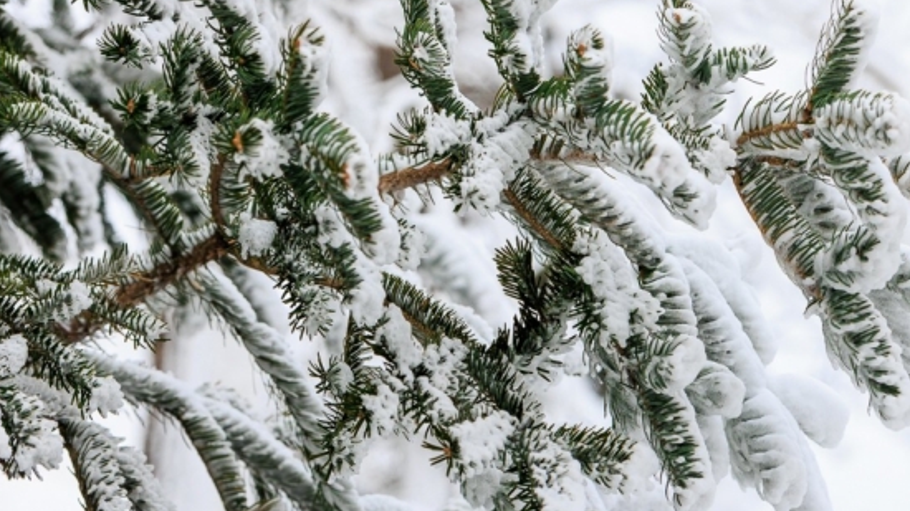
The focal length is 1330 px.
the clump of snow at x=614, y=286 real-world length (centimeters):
6.0
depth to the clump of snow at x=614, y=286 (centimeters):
73.8
